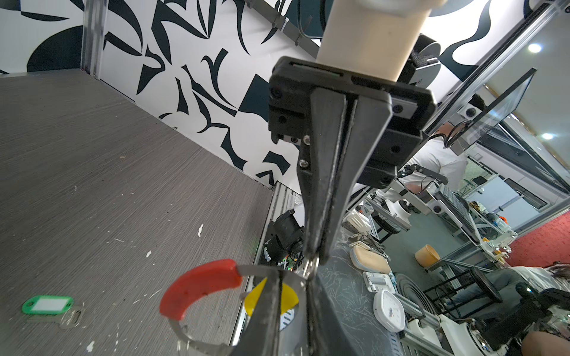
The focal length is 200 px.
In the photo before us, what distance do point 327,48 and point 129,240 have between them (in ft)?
1.553

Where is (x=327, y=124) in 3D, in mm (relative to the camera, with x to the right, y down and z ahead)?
(18, -22, 101)

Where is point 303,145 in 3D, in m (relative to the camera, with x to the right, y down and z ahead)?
(0.008, -0.016, 0.138)

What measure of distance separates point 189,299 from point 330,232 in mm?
91

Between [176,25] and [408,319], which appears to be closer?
[176,25]

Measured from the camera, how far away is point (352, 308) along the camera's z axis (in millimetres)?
578

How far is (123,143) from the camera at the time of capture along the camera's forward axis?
527 mm

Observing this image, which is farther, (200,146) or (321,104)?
(200,146)

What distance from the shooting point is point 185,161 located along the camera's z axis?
1.993 feet

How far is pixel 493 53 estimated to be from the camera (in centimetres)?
54.3

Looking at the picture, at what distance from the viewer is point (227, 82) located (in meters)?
0.657

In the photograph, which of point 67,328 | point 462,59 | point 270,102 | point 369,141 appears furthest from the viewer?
point 462,59

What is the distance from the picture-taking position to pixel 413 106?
0.395 feet

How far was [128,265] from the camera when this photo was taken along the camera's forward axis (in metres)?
0.359

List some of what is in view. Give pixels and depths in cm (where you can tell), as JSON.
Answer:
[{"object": "green tag", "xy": [47, 305]}, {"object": "small wire ring", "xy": [311, 267]}, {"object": "yellow tag", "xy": [289, 297], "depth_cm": 9.3}, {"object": "keyring", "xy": [266, 271]}]

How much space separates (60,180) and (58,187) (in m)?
0.016

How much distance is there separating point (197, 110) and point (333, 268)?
0.690 metres

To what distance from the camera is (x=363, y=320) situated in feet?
1.875
